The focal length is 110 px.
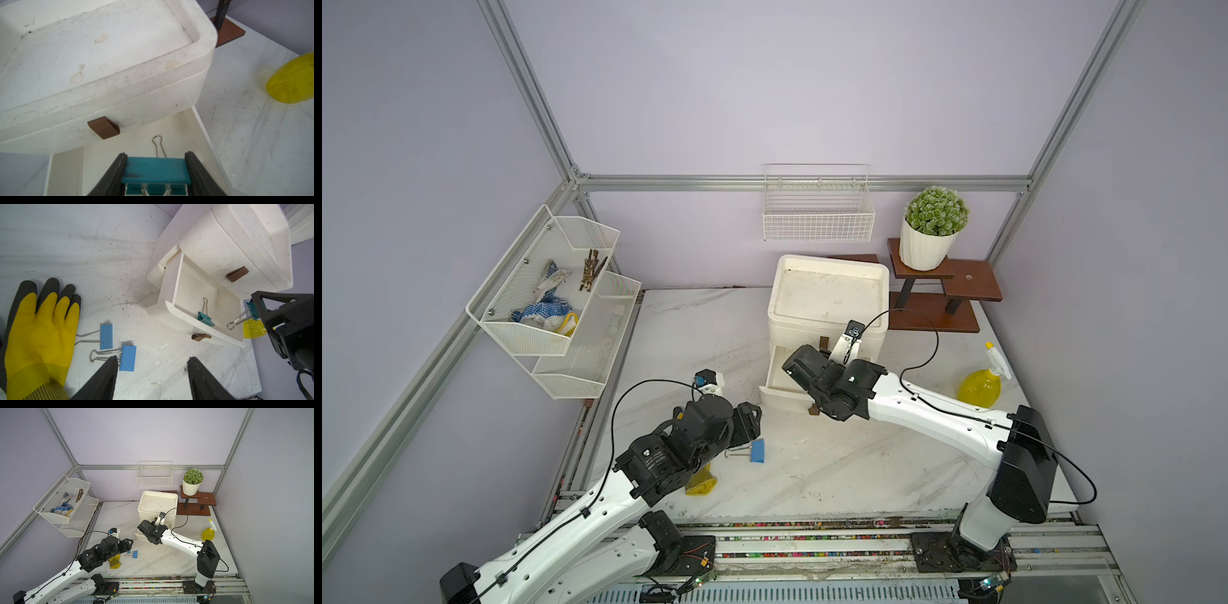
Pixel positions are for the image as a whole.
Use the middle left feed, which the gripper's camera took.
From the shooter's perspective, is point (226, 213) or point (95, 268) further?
point (95, 268)

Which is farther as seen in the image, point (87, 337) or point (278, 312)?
point (87, 337)

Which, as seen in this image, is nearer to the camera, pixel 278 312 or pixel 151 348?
pixel 278 312

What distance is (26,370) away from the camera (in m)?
0.162

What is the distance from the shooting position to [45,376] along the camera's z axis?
0.587 ft

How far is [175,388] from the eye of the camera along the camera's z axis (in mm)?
317

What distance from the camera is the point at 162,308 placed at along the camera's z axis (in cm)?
19.8

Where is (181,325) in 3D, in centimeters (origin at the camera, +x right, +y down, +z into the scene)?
(5.8, 5.1, 23.8)

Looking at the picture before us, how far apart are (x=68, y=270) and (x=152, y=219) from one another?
14.21 inches

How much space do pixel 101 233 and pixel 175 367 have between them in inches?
16.99

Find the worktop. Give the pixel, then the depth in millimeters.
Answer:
(85, 246), 286 millimeters

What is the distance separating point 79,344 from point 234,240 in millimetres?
348

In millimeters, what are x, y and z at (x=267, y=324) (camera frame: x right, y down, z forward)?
(171, 34, 166)

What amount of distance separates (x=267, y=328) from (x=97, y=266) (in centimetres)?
36.8

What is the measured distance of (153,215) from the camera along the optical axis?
45.5 centimetres

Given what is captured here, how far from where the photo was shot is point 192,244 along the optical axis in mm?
215

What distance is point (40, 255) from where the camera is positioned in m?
0.235

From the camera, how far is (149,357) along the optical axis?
0.301 metres
